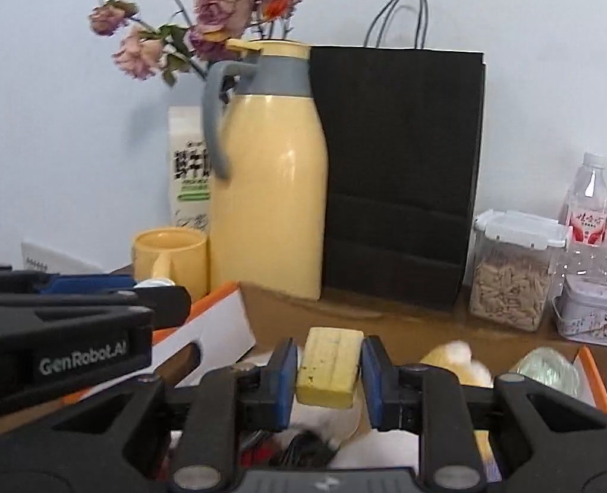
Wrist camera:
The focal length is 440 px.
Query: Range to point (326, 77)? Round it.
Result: 57 centimetres
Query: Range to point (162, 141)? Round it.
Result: 84 centimetres
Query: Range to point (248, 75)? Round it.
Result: 46 centimetres
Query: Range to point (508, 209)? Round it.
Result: 60 centimetres
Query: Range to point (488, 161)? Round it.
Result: 59 centimetres
